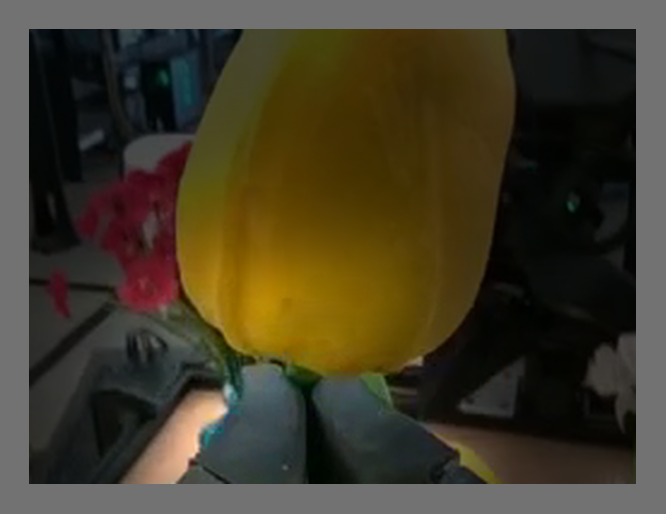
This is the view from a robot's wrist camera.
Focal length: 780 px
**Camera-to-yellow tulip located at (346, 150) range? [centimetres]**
9.0

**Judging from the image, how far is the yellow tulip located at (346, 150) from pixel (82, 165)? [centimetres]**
469.6

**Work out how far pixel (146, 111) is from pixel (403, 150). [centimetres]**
532.9

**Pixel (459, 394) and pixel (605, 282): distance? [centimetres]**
11.3

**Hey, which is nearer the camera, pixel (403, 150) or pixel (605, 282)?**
pixel (403, 150)

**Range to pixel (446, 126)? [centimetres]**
9.5

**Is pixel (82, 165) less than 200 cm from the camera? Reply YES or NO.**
NO

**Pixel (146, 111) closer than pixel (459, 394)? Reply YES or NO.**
NO

